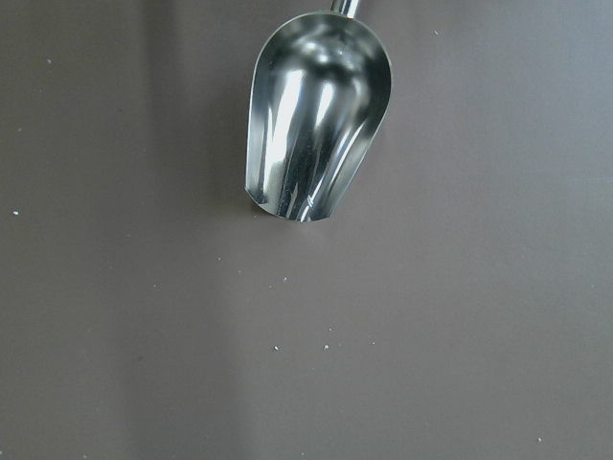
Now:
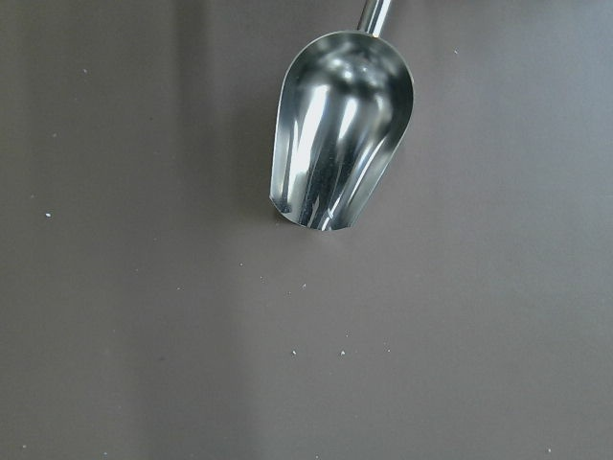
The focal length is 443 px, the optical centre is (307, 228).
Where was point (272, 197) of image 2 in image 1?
[248, 188]
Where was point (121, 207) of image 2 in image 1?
[91, 203]
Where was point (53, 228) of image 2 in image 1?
[21, 226]
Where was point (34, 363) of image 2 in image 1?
[6, 367]
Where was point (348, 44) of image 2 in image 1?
[322, 26]
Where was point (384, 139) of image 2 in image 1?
[363, 124]
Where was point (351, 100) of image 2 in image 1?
[328, 84]
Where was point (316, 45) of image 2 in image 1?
[289, 27]
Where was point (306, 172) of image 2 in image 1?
[282, 161]
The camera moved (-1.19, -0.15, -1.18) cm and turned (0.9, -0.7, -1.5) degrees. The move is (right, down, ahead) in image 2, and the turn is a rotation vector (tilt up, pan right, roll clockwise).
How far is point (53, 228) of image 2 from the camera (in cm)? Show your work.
Same point in image 1: (21, 226)
Lens distortion: small
Corrected for the turn = (21, 226) rotated by (-0.9, 0.7, 1.5) degrees = (29, 226)
Parallax in x = 29 - 53 = -24 px
Pixels from centre = 29 - 307 = -278 px
Depth = (focal length · move right - pixels from centre · move ahead) / parallax = (443 · (-1.19) - (-278) · (-1.18)) / (-24) = (-527.17 - 328.04) / (-24) = -855.21 / (-24) = 35.6 cm
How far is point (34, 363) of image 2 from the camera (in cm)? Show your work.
Same point in image 1: (6, 367)
Lens distortion: small
Corrected for the turn = (6, 367) rotated by (-0.9, 0.7, 1.5) degrees = (9, 366)
Parallax in x = 9 - 34 = -25 px
Pixels from centre = 9 - 307 = -298 px
Depth = (focal length · move right - pixels from centre · move ahead) / parallax = (443 · (-1.19) - (-298) · (-1.18)) / (-25) = (-527.17 - 351.64) / (-25) = -878.81 / (-25) = 35.2 cm
